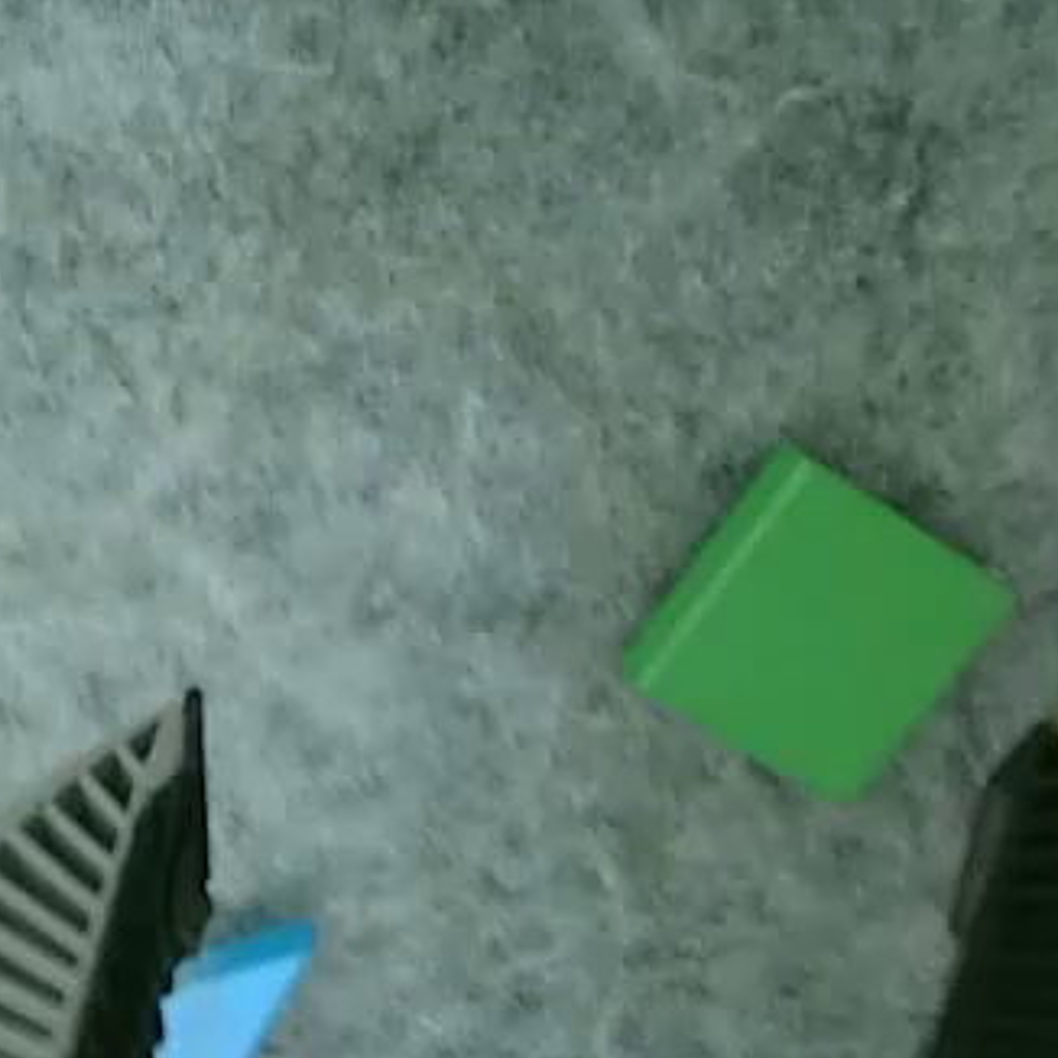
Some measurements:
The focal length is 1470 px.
How wide is the green square, so I know how far to open the claw? Answer: 0.035 metres
